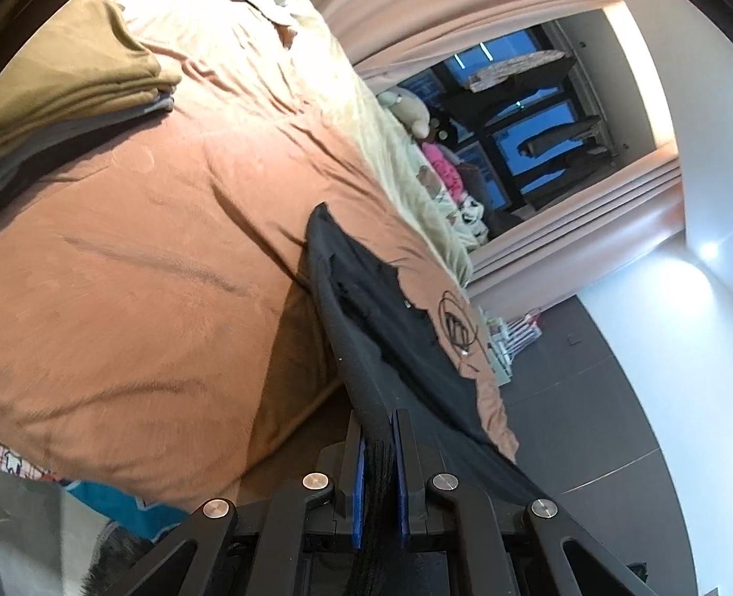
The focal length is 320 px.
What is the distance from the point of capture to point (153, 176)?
0.877 ft

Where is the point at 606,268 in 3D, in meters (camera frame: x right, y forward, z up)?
(1.705, 1.829, 0.264)

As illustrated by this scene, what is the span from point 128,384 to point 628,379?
2196mm

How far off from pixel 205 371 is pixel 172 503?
0.107m

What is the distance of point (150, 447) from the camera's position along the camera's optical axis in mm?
152

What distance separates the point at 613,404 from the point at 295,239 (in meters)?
1.933

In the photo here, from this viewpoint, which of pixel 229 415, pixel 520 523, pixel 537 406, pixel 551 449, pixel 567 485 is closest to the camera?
pixel 520 523

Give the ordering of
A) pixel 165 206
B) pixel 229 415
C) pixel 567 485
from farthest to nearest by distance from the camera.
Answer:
pixel 567 485 → pixel 165 206 → pixel 229 415

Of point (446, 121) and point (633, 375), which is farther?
point (446, 121)

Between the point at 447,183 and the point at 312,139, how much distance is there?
1.286 m

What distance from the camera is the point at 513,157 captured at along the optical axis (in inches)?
89.81

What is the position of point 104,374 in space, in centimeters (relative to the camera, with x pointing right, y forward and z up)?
(-16.9, 15.2, -4.3)

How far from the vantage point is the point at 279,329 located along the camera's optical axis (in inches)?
13.01

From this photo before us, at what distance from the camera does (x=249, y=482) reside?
202mm

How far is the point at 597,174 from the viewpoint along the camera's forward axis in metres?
1.779

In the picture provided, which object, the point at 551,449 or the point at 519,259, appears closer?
the point at 551,449

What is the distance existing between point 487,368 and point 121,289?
115.6 cm

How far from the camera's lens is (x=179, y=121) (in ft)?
1.120

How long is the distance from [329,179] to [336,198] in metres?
0.061

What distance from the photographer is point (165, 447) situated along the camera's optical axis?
0.163m

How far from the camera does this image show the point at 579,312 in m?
1.942

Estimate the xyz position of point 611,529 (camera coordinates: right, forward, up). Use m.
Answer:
(1.252, 0.942, -1.122)

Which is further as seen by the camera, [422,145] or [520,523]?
[422,145]
